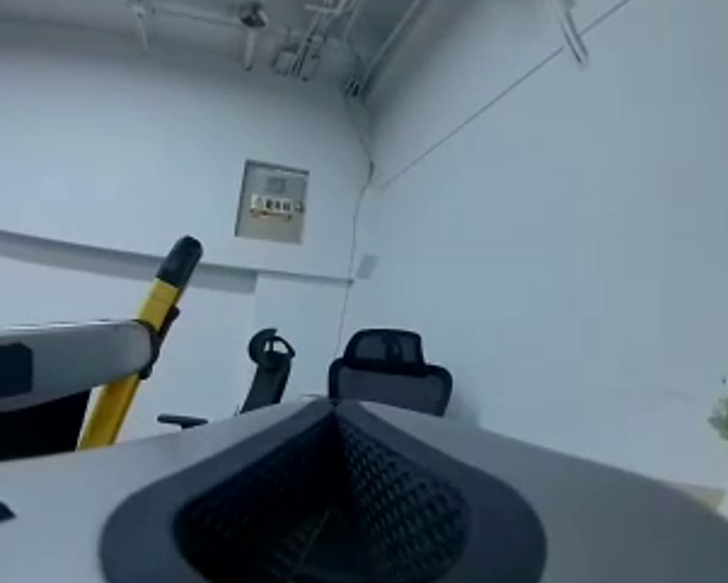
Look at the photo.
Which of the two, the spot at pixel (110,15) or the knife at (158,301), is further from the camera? the spot at pixel (110,15)
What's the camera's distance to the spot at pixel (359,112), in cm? ~270.9 cm
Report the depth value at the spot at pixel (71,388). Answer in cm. ~12.1 cm
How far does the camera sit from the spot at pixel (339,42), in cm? ~220.0 cm
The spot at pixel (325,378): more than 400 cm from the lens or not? no
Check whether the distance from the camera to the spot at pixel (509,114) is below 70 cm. no
